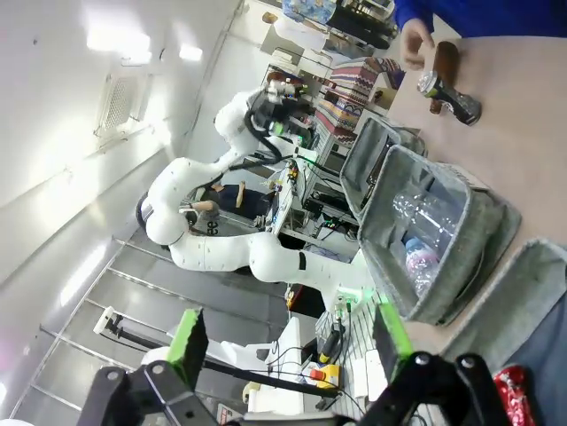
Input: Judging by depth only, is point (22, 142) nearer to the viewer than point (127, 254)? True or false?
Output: true
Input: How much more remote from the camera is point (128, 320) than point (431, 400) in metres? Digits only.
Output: 2.9
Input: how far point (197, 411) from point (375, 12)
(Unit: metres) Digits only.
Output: 4.7
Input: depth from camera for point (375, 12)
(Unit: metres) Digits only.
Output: 3.6
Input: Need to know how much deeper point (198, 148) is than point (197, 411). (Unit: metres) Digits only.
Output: 5.2
